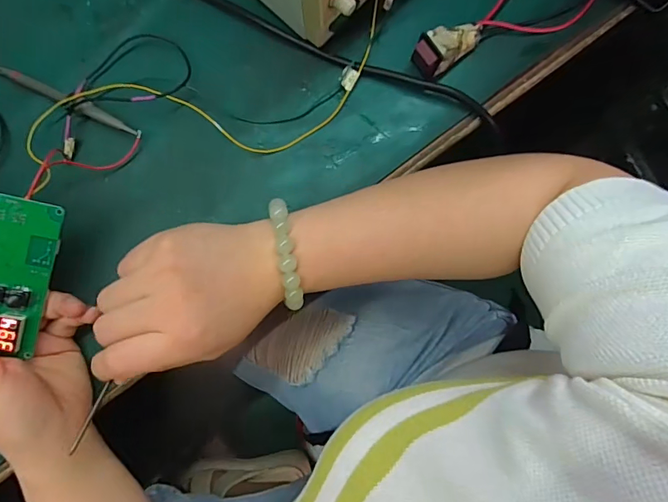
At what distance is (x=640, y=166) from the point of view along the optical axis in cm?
76.2

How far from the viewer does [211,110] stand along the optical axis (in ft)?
1.140

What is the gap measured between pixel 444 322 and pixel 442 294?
0.039m

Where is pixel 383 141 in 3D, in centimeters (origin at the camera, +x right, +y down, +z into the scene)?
(3.9, -8.7, 35.0)

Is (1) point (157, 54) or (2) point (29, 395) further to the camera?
(1) point (157, 54)

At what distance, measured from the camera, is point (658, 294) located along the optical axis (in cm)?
18.9

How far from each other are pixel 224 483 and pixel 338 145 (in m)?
0.649

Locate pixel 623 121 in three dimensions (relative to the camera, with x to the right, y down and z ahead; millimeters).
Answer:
(492, -222, 780)

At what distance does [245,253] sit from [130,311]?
7.4 centimetres

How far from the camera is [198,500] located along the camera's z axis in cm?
45.8

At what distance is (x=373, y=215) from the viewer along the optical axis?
0.284 meters

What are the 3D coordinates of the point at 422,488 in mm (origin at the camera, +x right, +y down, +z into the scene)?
(42, 113, 218)

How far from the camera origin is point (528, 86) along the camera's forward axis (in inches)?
14.08

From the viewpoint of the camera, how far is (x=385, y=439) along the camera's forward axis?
25.6cm

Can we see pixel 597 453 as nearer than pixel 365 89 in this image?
Yes

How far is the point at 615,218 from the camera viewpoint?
23.3cm

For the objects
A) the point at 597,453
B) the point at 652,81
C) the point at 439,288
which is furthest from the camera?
the point at 652,81

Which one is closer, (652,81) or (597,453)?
(597,453)

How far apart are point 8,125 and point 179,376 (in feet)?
1.700

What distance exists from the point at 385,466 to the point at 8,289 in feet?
0.859

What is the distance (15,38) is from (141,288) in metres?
0.274

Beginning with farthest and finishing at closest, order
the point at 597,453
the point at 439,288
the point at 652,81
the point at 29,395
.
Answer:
the point at 652,81
the point at 439,288
the point at 29,395
the point at 597,453

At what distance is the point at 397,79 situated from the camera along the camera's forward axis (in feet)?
1.167
